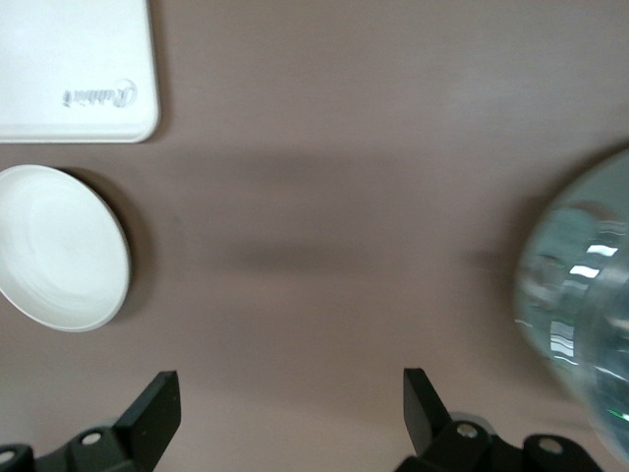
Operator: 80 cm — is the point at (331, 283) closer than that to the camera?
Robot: yes
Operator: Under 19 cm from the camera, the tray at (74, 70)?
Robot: no
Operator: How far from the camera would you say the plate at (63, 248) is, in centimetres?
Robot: around 45.6 cm
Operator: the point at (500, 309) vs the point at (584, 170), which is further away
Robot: the point at (500, 309)
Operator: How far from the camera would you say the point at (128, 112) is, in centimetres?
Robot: around 38.7 cm
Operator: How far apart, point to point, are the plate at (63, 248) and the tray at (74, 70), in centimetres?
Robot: around 20.5 cm
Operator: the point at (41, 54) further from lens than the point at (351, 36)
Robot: yes
